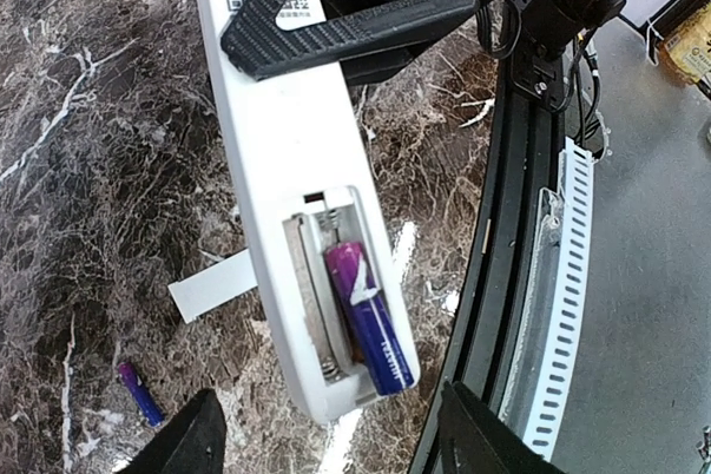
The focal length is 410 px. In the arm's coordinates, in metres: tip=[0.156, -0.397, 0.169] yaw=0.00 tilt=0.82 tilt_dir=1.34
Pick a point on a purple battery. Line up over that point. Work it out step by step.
Purple battery: pixel (359, 291)
Going straight down, the gripper lands at: (329, 404)
Offset right in the picture ~ 0.006 m
Offset up in the picture ~ 0.030 m
Picture right, in the arm's axes = (cos(yaw), sin(yaw)) = (cos(0.00), sin(0.00)) = (1.000, 0.000)
Picture up, in the arm's axes = (-sin(yaw), cos(yaw)) = (0.000, 1.000)
Move = offset right * picture right + offset up * picture up = 0.006 * (1.000, 0.000) + 0.030 * (0.000, 1.000) = (0.006, 0.030) m
New position = tip + move = (0.156, -0.397) + (0.006, 0.030) = (0.162, -0.367) m
Length of the move = sqrt(0.006**2 + 0.030**2) = 0.031 m
Lined up already (within 0.02 m)? 0.031 >= 0.02, so no
